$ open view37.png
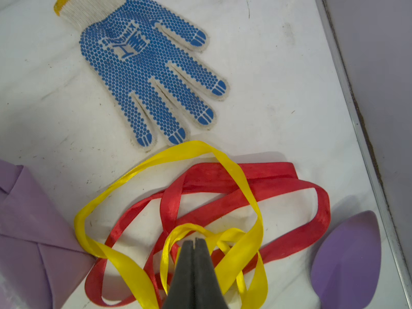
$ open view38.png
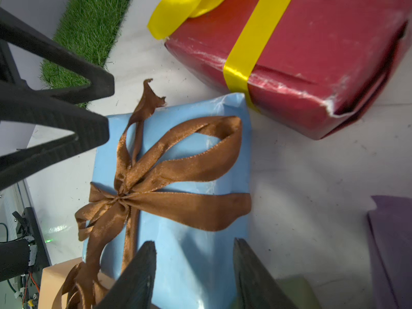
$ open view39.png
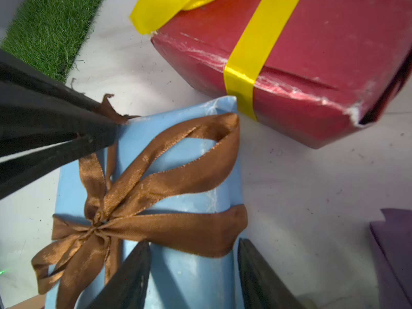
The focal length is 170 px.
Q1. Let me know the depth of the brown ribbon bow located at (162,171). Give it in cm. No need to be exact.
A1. 9

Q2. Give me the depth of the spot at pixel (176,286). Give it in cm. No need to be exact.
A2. 9

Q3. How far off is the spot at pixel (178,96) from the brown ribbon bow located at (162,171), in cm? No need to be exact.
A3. 13

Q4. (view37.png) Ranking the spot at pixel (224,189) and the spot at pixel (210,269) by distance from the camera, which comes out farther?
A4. spot at pixel (224,189)

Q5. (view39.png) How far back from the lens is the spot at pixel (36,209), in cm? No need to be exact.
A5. 25

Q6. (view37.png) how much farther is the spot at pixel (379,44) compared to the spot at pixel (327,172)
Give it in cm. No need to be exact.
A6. 3

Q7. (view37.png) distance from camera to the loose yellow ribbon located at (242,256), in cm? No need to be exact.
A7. 17

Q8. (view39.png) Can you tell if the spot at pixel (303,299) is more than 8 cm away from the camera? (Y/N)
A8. Y.

